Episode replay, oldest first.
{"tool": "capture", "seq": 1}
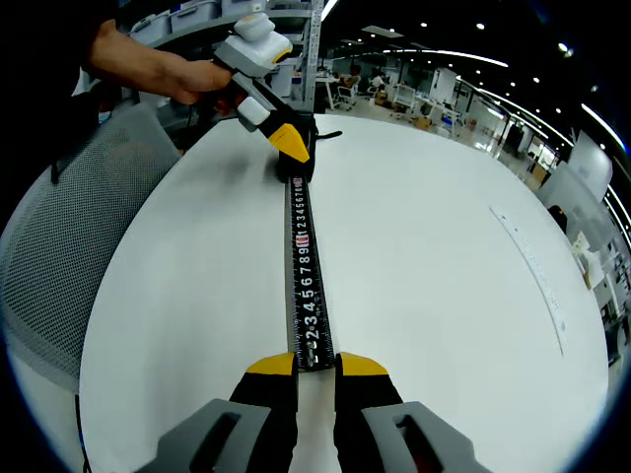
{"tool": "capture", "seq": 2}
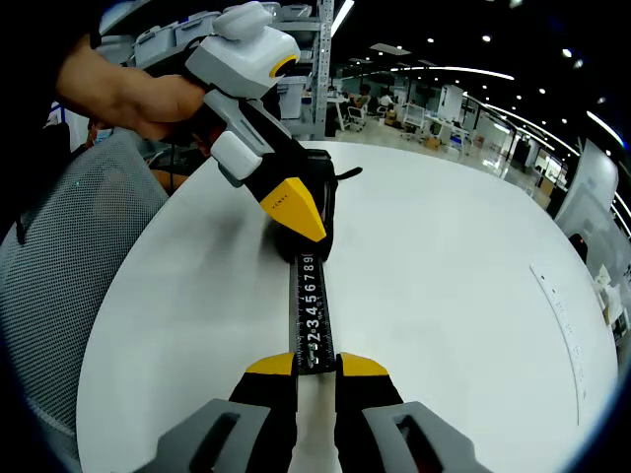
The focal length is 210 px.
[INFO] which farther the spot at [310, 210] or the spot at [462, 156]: The spot at [462, 156].
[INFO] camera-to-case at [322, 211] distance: 16.0 cm.
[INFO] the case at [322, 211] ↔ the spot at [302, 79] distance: 107.6 cm.
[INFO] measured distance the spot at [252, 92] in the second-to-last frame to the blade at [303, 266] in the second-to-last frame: 19.4 cm.
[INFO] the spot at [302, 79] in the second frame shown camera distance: 80.2 cm.
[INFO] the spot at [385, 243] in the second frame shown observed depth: 21.6 cm.
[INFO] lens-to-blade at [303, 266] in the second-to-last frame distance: 16.1 cm.
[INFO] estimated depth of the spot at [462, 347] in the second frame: 13.2 cm.
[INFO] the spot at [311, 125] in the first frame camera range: 21.4 cm.
